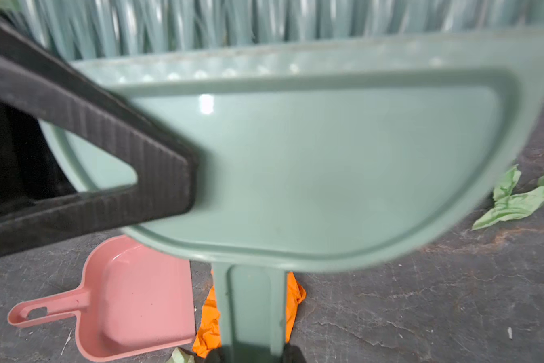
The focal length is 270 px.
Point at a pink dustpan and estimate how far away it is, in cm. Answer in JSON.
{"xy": [129, 304], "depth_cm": 33.7}
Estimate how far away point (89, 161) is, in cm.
7.5
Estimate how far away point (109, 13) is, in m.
0.06
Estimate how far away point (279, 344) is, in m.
0.09
